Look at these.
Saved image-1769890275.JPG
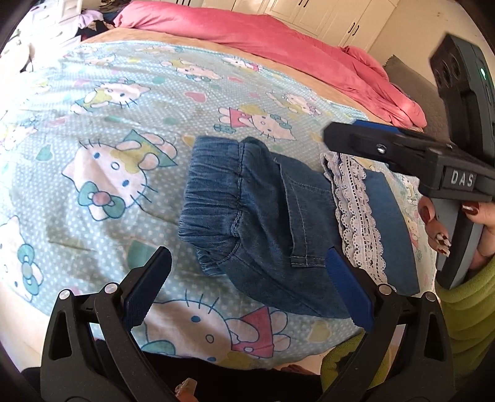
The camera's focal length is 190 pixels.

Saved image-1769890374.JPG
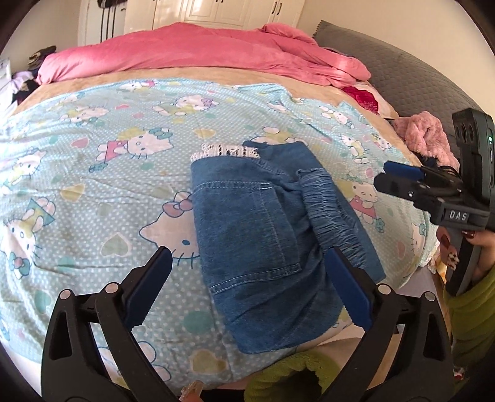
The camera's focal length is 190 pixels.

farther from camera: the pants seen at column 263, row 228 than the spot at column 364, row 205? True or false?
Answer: False.
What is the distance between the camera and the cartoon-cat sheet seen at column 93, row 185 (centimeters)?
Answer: 17.5
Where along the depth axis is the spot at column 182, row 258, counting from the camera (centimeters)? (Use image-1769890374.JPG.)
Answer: 15.5
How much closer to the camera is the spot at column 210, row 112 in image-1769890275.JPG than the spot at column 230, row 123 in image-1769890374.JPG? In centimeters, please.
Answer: 7.3
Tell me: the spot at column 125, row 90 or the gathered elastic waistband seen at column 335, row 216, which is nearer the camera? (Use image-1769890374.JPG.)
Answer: gathered elastic waistband seen at column 335, row 216
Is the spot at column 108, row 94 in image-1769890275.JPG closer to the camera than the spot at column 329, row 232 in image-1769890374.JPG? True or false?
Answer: False.
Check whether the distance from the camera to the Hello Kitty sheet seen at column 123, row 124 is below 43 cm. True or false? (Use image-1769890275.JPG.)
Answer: True.
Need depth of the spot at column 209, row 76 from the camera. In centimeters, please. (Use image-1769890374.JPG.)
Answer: 49.8
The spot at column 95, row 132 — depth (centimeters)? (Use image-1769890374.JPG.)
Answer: 23.2
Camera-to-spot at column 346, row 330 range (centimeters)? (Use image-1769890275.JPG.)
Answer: 14.7
